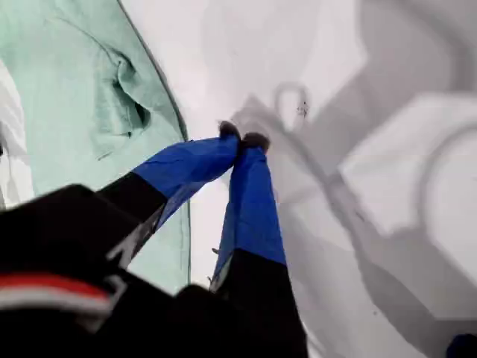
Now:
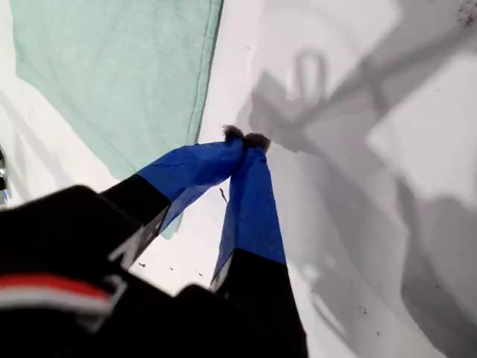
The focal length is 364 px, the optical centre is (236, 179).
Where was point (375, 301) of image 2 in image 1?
[342, 338]
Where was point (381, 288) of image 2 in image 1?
[341, 322]
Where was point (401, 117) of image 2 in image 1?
[300, 177]
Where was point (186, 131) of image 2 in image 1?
[178, 234]
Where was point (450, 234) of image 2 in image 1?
[360, 253]
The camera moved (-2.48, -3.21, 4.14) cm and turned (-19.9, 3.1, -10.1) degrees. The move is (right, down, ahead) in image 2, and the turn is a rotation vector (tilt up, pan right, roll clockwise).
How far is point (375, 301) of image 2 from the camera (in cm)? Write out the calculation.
Match in image 1: (342, 338)
Lens distortion: small
Corrected for the turn = (342, 338) rotated by (19.9, -3.1, 10.1) degrees = (297, 215)
Disparity in y = 215 - 301 = -86 px
Pixels from centre = 215 - 179 = 36 px
Depth = (focal length * move down - pixels from centre * move ahead) / disparity = (364 * (-3.21) - 36 * 4.14) / (-86) = (-1168.44 - 149.04) / (-86) = -1317.48 / (-86) = 15.3 cm
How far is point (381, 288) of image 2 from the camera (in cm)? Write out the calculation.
Match in image 1: (341, 322)
Lens distortion: small
Corrected for the turn = (341, 322) rotated by (19.9, -3.1, 10.1) degrees = (299, 201)
Disparity in y = 201 - 288 = -87 px
Pixels from centre = 201 - 179 = 22 px
Depth = (focal length * move down - pixels from centre * move ahead) / disparity = (364 * (-3.21) - 22 * 4.14) / (-87) = (-1168.44 - 91.08) / (-87) = -1259.52 / (-87) = 14.5 cm
